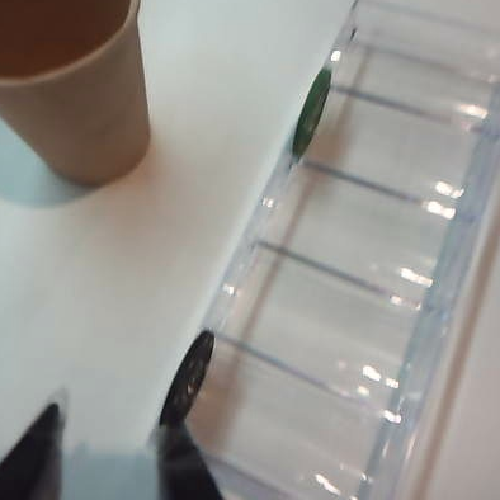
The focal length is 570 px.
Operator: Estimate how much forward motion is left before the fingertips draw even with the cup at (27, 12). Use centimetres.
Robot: 16.5cm
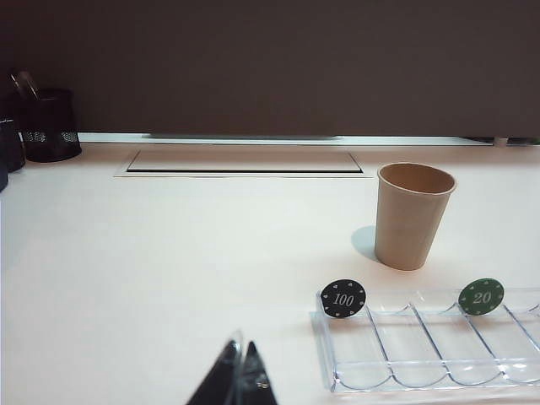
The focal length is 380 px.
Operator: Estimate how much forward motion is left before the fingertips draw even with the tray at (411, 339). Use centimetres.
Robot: 15.4cm
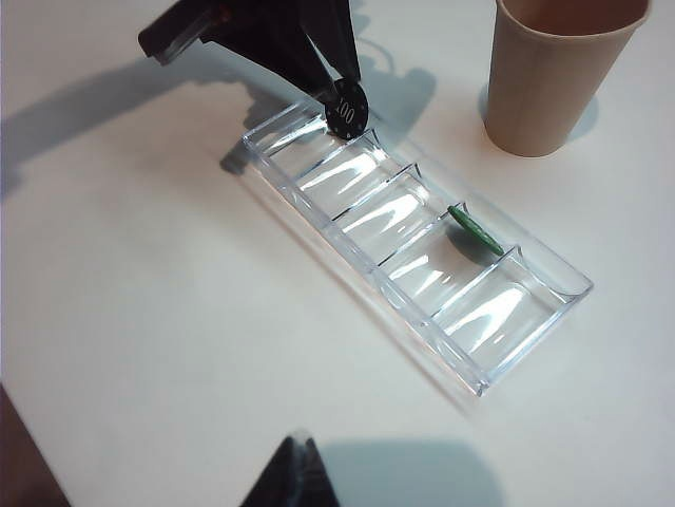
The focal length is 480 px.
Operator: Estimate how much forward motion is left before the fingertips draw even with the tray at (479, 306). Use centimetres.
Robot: 14.6cm
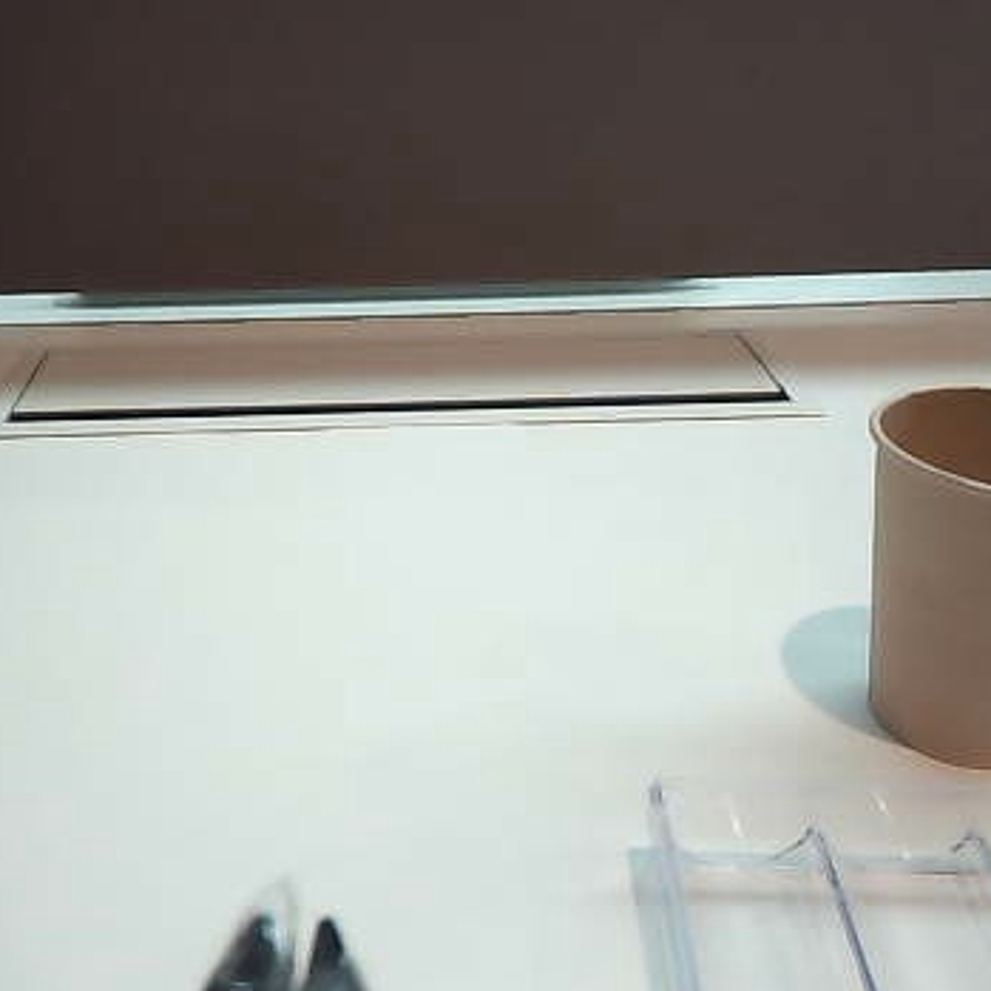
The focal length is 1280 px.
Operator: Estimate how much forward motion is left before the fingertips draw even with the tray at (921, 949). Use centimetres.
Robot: 15.1cm
